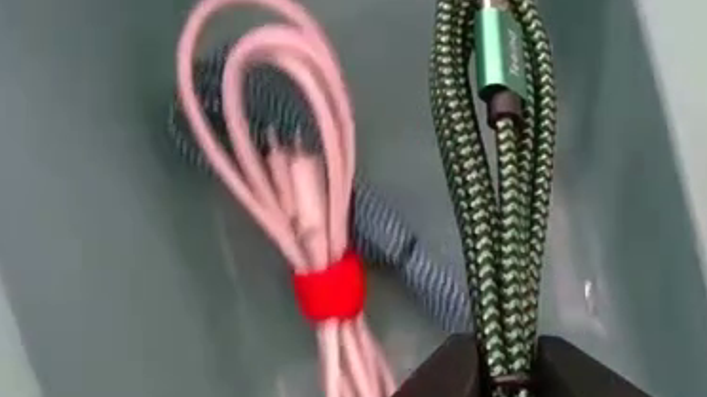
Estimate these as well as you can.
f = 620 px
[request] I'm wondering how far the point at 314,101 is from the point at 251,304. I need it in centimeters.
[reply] 7.5 centimeters
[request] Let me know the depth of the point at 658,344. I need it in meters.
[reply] 0.178 meters
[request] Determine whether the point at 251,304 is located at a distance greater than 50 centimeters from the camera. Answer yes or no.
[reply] No
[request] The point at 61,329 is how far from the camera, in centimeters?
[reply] 13.5 centimeters
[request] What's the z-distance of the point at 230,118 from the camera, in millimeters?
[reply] 176 millimeters
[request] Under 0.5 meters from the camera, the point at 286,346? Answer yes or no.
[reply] Yes
